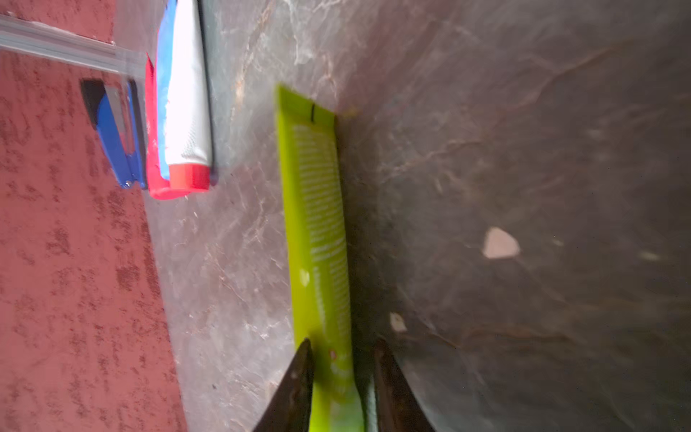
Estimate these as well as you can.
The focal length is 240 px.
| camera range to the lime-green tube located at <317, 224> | 8.5 centimetres |
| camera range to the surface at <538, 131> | 6.2 centimetres |
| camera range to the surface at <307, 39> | 11.3 centimetres |
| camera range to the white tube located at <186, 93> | 17.8 centimetres |
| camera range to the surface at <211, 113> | 19.2 centimetres |
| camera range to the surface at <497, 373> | 7.5 centimetres |
